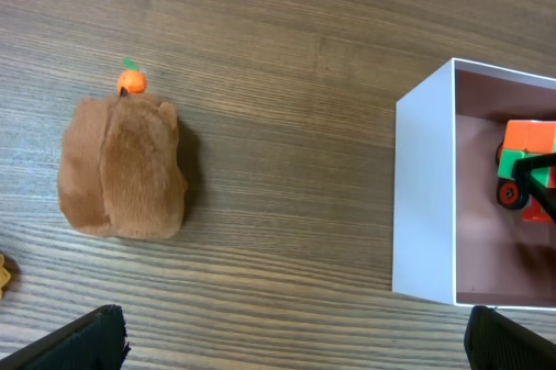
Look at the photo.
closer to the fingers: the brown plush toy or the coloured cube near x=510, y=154 The brown plush toy.
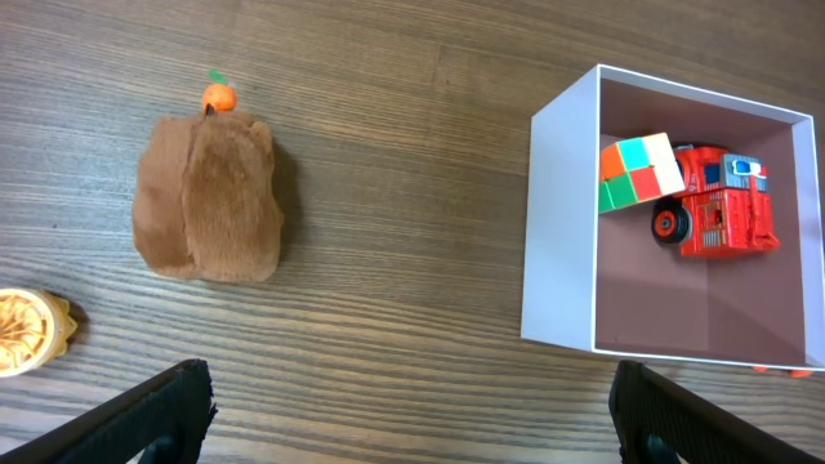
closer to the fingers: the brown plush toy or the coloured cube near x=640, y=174 The brown plush toy.
